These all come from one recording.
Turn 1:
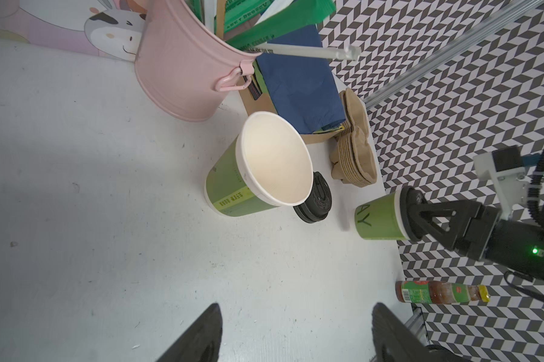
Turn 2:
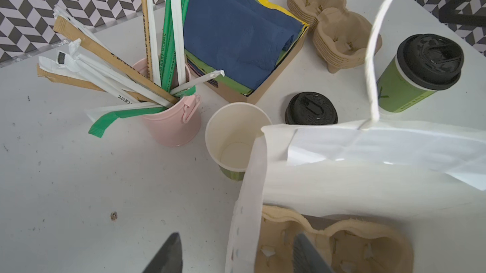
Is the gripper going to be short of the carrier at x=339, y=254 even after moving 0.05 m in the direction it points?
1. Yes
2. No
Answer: 1
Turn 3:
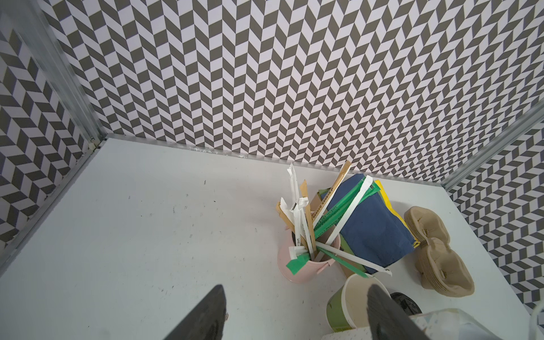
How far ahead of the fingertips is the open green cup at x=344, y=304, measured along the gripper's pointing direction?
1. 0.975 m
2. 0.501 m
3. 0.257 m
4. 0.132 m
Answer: 4
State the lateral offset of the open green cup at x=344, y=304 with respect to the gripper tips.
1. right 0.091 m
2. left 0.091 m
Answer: 1
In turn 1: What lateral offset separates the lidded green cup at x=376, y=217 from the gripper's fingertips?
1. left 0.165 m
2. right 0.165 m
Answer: 2
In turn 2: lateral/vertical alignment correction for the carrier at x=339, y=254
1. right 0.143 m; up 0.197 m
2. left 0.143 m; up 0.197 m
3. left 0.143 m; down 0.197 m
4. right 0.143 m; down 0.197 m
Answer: 4
